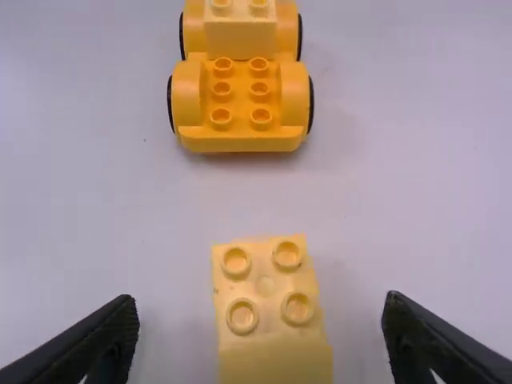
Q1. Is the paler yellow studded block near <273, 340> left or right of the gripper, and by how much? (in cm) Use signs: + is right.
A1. +0.4

